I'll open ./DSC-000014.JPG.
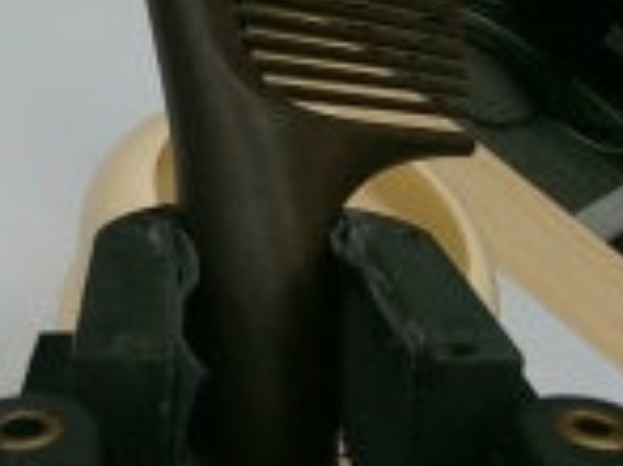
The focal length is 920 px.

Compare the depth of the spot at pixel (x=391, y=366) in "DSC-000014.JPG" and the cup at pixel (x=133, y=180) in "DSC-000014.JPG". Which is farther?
cup at pixel (x=133, y=180) in "DSC-000014.JPG"

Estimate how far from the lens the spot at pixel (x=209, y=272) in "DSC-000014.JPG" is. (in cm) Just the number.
9.7

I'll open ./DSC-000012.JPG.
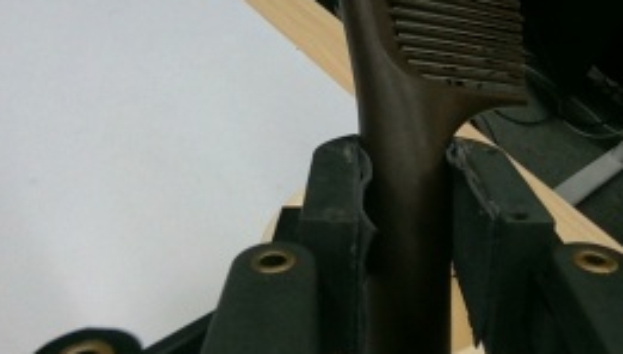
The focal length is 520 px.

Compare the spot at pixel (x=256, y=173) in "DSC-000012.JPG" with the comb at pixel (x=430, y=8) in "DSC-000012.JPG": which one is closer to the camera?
comb at pixel (x=430, y=8) in "DSC-000012.JPG"

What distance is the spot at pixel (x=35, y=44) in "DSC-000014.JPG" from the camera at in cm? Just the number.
38.5

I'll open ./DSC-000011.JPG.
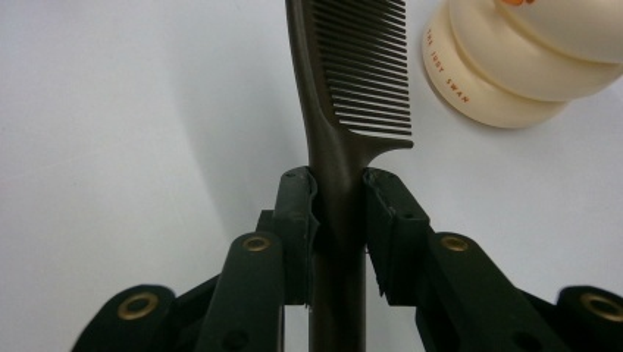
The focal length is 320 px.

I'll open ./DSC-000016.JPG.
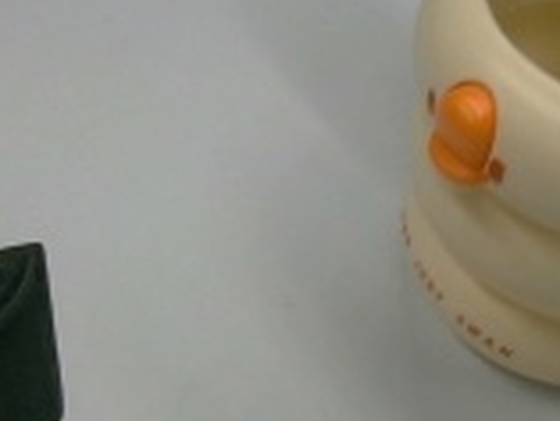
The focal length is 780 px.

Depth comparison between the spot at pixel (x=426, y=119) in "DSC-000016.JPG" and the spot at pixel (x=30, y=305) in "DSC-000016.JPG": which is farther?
spot at pixel (x=426, y=119) in "DSC-000016.JPG"

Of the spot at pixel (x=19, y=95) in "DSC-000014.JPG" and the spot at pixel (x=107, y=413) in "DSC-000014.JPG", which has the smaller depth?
spot at pixel (x=107, y=413) in "DSC-000014.JPG"

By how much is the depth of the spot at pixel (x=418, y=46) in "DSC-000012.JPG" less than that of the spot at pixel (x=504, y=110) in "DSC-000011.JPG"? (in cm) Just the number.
8.1

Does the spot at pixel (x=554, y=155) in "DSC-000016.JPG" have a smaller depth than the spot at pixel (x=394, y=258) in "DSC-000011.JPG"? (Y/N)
N

